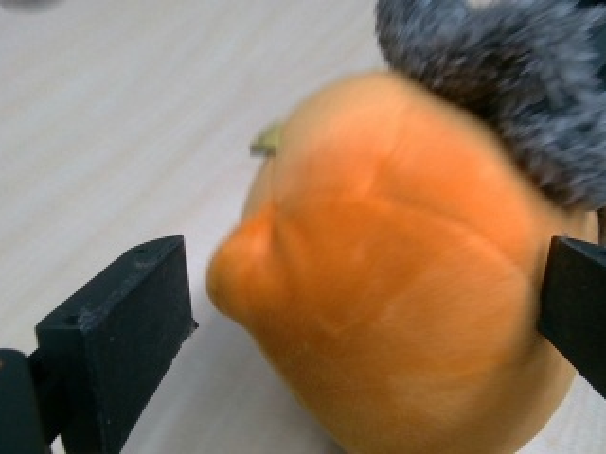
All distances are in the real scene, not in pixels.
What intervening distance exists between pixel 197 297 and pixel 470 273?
13.4 cm

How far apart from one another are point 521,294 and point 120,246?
0.188m

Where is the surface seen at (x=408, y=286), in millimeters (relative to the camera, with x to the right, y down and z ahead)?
(25, 14, 97)

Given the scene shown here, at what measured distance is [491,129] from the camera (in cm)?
10.8

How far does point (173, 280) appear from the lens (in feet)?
0.295

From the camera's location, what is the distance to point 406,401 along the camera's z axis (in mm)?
102

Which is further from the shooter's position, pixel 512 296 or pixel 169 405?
pixel 169 405

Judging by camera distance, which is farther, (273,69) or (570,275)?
(273,69)

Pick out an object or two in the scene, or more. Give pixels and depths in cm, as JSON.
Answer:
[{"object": "rounded orange plush", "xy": [381, 284], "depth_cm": 9.7}]

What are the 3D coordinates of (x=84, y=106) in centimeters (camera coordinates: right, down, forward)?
(-14.6, -8.0, 28.1)

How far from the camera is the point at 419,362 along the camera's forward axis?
0.324 ft

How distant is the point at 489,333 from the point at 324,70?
25.8cm

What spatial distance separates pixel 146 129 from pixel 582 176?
0.800 ft

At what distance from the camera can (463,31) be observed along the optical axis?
0.354ft

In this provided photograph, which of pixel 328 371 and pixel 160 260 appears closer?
pixel 160 260

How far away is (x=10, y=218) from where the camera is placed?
224 mm

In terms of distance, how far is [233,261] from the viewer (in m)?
0.099

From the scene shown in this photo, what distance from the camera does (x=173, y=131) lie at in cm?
26.5
